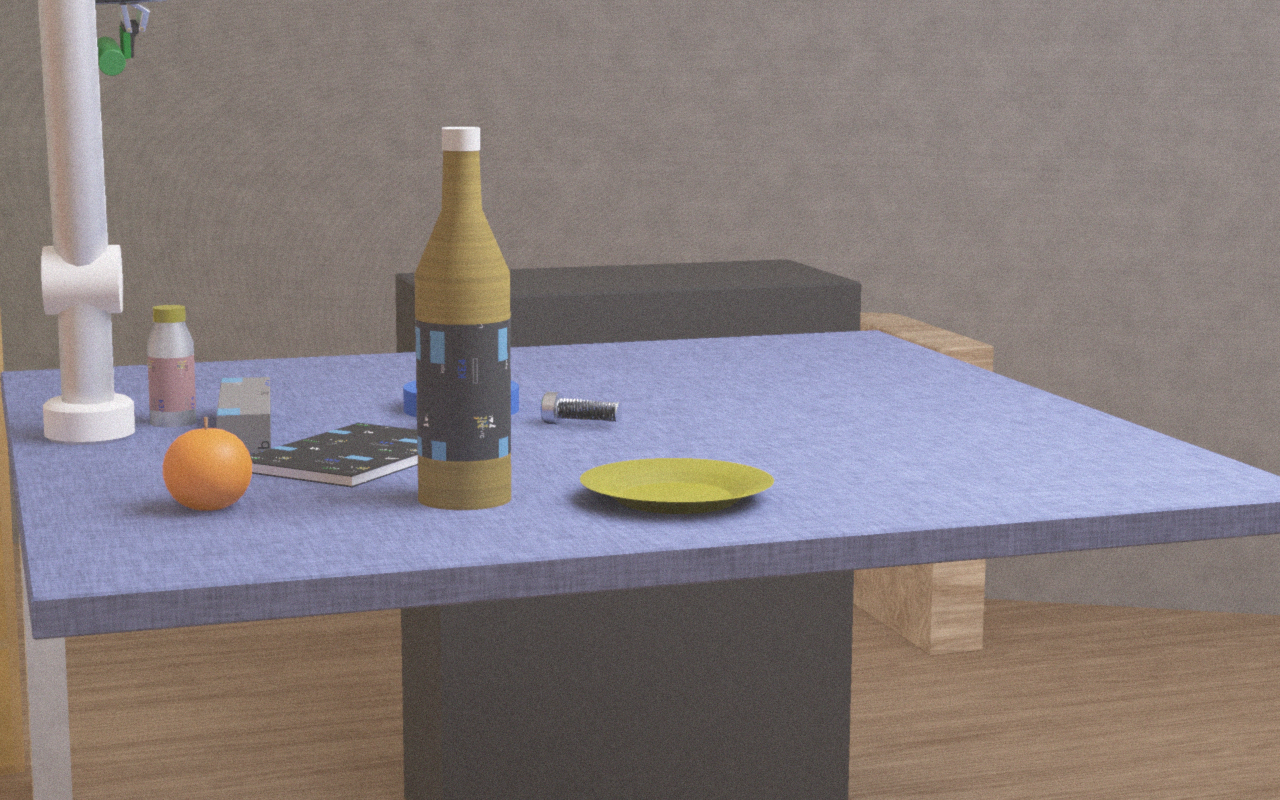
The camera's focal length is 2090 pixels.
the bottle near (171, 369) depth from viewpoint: 6.5 ft
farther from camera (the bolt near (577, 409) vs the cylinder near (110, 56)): the cylinder
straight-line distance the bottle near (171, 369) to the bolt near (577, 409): 1.3 ft
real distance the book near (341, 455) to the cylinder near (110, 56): 2.6 ft
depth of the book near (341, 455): 6.0 ft
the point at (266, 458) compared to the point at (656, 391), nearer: the point at (266, 458)
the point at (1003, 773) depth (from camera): 12.1 ft
